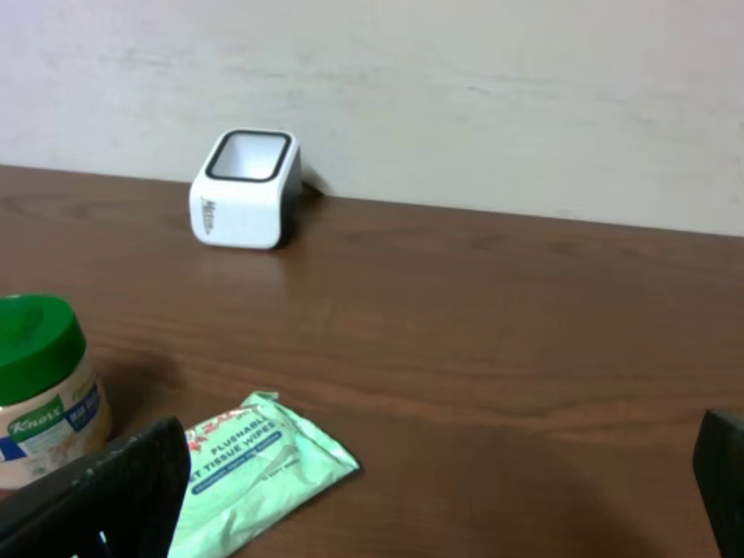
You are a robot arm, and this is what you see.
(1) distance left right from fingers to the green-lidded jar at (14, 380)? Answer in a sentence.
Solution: That's 7.5 inches left.
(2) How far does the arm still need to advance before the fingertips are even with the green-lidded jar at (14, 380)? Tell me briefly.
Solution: Still 4.4 inches.
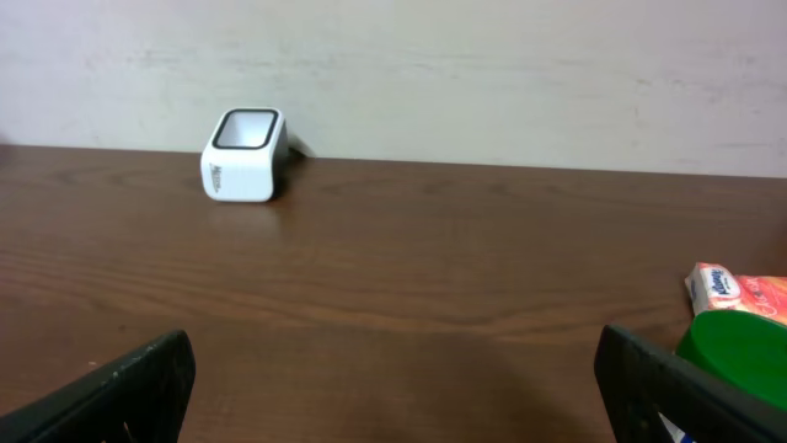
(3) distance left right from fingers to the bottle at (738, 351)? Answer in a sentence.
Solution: That's 7.1 inches right.
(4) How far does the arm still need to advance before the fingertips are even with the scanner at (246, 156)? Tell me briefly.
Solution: Still 15.1 inches.
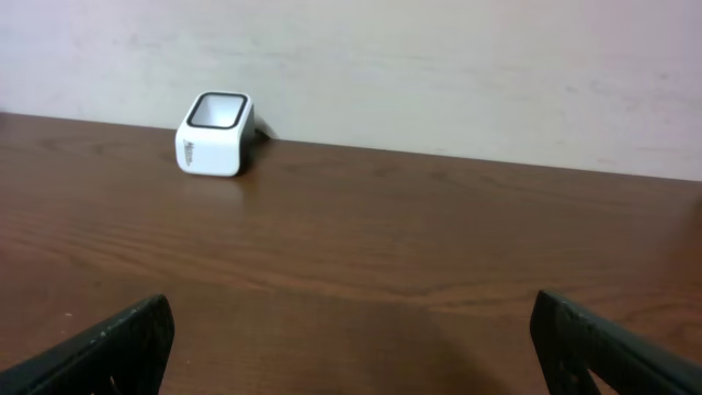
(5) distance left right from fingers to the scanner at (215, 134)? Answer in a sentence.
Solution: That's 6.9 inches left.
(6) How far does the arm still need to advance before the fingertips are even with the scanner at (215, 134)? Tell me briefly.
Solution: Still 15.0 inches.
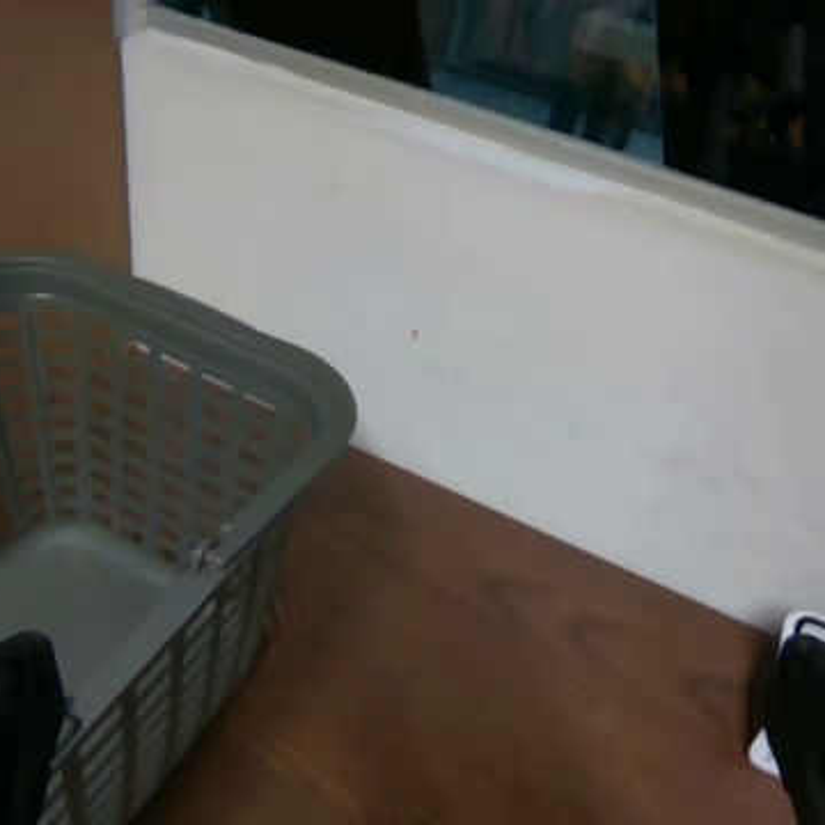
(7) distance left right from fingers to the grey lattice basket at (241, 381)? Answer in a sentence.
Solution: That's 4.4 inches left.
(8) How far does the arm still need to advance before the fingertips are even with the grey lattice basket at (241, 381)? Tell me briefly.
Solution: Still 15.0 inches.
